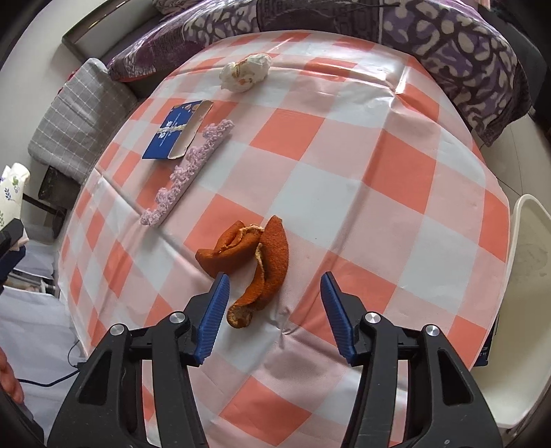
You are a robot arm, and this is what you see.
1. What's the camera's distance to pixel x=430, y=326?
Approx. 6 centimetres.
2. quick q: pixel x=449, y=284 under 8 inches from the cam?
Yes.
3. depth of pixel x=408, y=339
Approx. 7 centimetres.
